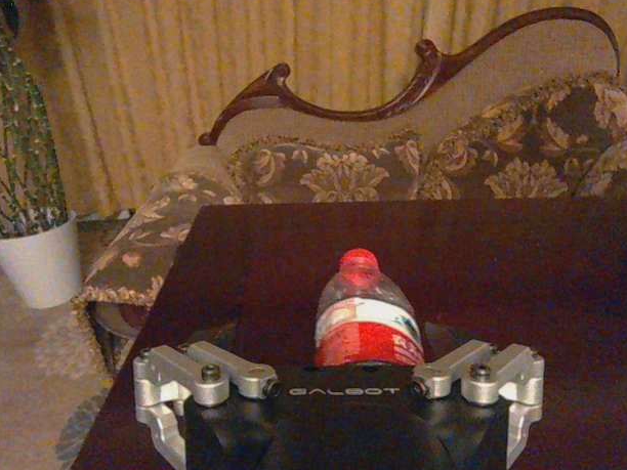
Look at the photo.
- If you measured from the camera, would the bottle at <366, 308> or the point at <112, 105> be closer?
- The bottle at <366, 308>.
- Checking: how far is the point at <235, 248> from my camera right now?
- 43.9 cm.
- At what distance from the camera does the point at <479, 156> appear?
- 143.1 cm.
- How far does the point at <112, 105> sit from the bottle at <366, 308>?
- 220.2 cm.
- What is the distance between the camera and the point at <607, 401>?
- 25.5 cm.
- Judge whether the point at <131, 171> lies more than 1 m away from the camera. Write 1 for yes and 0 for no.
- 1
